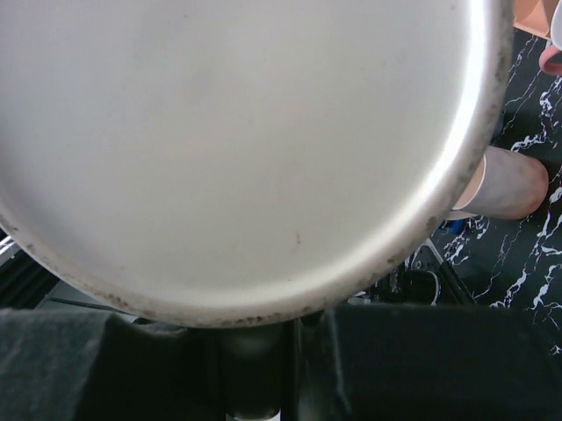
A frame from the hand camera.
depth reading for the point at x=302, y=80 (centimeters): 6.5
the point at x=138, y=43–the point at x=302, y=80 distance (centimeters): 3.2
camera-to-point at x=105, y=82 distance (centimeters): 6.4
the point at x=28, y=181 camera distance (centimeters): 6.0
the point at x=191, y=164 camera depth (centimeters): 6.4
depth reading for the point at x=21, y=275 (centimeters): 235.1
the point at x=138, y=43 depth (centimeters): 6.5
